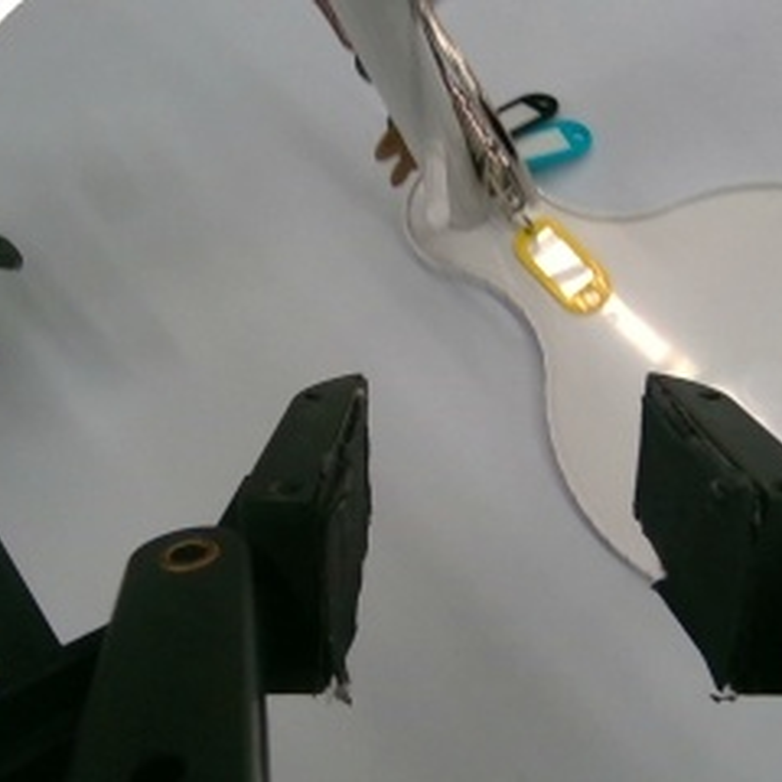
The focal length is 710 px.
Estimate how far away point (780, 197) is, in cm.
29.1
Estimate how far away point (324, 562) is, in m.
0.07
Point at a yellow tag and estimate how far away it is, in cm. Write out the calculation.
Location: (555, 255)
Edge pixels: (526, 230), (600, 304)
Size in the image = sqrt((600 - 526)**2 + (304 - 230)**2) = 105 px
True size ~ 4.6 cm
Distance = focal length * true size / size in the image = 710 * 4.6 / 105 = 31.1 cm
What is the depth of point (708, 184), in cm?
30.1
